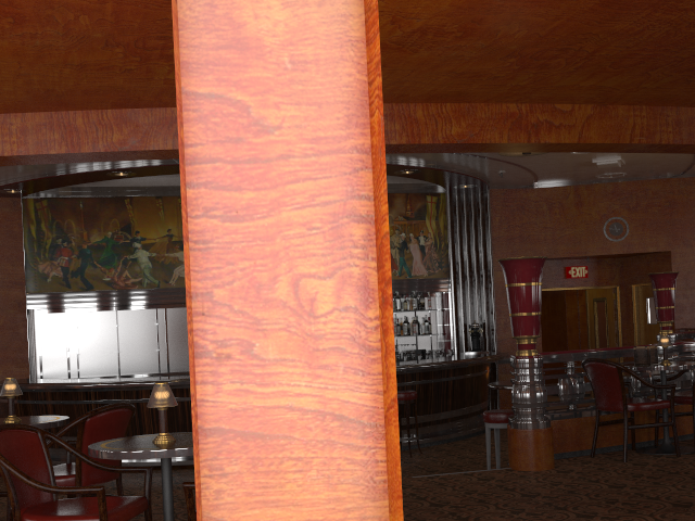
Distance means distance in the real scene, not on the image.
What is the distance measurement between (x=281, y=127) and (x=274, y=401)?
0.61m

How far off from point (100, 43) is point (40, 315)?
10.7 m

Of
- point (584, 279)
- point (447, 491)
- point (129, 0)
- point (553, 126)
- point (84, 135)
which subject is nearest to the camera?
point (129, 0)

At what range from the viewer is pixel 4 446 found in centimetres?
411

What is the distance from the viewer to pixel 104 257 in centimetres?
1365

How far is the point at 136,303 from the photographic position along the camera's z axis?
44.9 feet

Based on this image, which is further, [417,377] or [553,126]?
[417,377]

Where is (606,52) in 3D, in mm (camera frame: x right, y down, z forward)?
(1069, -856, 4040)

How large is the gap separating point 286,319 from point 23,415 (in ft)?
35.6

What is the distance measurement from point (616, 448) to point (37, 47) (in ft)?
19.9

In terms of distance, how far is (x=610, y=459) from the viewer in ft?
24.9

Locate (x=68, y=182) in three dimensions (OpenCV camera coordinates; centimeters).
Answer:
(-353, -98, 1229)

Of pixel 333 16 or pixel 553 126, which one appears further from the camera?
pixel 553 126

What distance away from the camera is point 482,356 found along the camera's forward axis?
13.1m

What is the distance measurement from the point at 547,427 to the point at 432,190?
801cm

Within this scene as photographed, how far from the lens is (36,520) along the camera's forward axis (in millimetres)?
3911

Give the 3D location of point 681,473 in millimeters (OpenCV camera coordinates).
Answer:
(2378, 1519, 6776)

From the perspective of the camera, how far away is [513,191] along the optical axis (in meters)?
15.0

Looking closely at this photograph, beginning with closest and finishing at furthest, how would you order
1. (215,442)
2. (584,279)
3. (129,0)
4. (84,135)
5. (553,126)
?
(215,442) < (129,0) < (84,135) < (553,126) < (584,279)

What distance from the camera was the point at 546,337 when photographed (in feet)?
61.3

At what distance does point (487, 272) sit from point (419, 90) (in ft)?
34.5

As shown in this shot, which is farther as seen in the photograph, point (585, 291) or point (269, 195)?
point (585, 291)

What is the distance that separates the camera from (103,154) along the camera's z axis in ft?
15.3
